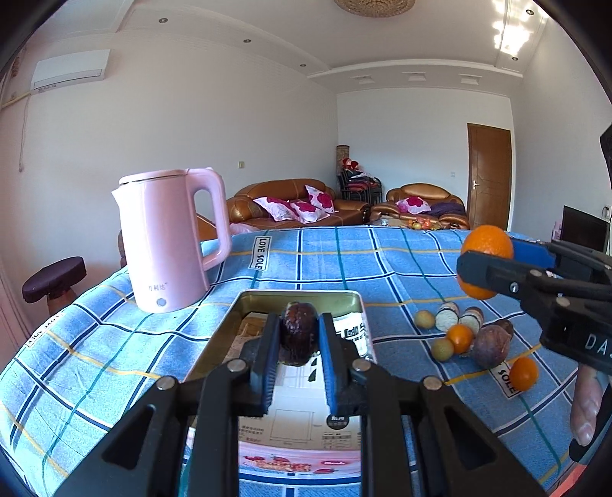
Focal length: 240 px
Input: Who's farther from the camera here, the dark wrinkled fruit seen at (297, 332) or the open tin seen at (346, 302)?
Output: The open tin
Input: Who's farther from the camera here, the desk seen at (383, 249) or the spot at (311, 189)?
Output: The spot at (311, 189)
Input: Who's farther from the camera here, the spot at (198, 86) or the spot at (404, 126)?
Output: The spot at (404, 126)
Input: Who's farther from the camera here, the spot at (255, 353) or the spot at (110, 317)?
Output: The spot at (110, 317)
